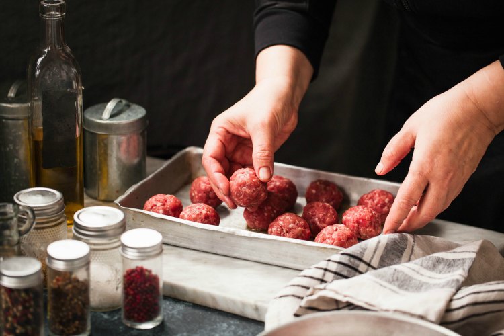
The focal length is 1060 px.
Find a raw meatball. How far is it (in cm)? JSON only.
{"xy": [337, 236], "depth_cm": 108.4}
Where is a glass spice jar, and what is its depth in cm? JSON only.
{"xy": [103, 253], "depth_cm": 98.6}
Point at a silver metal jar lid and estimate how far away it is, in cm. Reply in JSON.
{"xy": [115, 117], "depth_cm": 120.8}
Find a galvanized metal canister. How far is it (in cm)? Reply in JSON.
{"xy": [114, 148], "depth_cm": 120.8}
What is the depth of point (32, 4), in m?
1.226
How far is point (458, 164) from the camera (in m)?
1.041
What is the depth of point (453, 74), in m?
1.314
